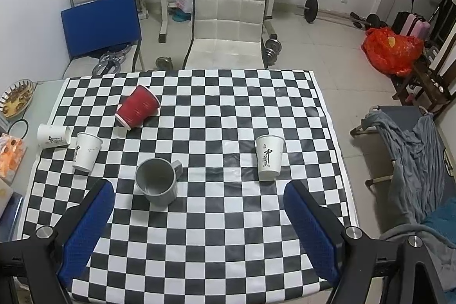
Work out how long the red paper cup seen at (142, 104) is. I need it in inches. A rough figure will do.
5in
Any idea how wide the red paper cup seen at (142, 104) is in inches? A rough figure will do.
3in
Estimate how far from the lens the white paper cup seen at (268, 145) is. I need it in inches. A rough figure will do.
22in
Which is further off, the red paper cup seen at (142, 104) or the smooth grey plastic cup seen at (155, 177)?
the red paper cup
